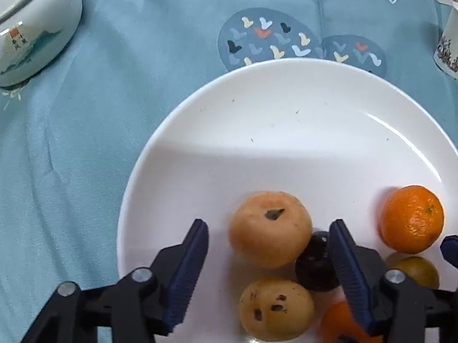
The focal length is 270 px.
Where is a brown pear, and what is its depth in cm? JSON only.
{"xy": [270, 230], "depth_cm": 13.1}
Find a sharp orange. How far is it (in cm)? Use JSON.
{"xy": [412, 219], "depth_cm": 14.4}
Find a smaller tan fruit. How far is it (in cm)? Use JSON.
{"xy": [277, 309], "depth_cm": 11.1}
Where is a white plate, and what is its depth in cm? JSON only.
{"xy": [289, 123], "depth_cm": 19.1}
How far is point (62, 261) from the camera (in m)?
0.125
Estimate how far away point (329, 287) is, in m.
0.134
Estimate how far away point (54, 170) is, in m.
0.145
